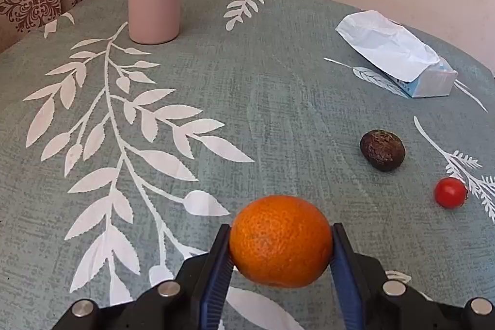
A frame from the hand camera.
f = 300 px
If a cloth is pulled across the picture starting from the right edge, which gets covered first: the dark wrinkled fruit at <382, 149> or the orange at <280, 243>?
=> the dark wrinkled fruit
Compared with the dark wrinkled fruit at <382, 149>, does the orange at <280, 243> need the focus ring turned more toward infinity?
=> no
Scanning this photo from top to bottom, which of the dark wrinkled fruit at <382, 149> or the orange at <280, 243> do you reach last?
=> the orange
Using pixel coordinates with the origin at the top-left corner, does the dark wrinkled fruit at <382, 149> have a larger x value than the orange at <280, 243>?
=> yes
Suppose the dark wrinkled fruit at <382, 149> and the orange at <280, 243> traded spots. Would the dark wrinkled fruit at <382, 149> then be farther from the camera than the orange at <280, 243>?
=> no
